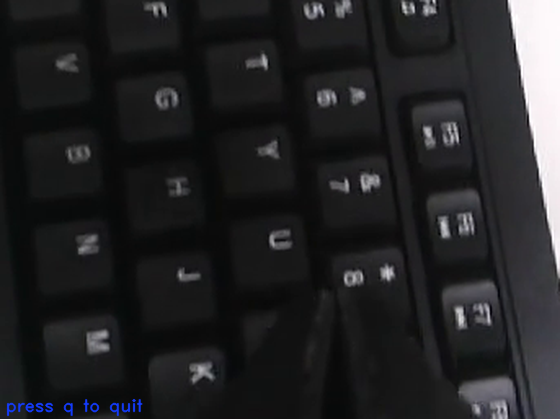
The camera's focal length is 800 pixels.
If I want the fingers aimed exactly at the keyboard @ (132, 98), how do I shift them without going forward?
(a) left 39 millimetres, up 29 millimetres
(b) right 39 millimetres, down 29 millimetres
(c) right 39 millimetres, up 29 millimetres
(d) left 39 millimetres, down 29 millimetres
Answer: (a)
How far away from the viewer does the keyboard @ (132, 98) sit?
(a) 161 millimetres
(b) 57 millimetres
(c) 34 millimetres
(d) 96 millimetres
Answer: (a)
